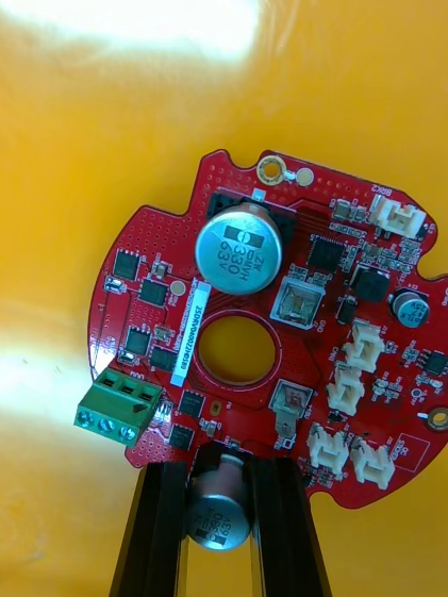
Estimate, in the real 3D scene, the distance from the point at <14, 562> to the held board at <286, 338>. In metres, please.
0.118 m
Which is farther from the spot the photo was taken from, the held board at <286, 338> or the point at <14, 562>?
the point at <14, 562>
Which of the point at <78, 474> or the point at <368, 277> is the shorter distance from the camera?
the point at <368, 277>
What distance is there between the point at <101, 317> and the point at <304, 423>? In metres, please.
0.056 m
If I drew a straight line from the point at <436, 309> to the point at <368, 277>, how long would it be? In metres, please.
0.017 m
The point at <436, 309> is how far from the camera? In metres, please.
0.092 m
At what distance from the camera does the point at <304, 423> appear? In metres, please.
0.104 m
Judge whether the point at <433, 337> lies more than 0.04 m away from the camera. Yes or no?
yes
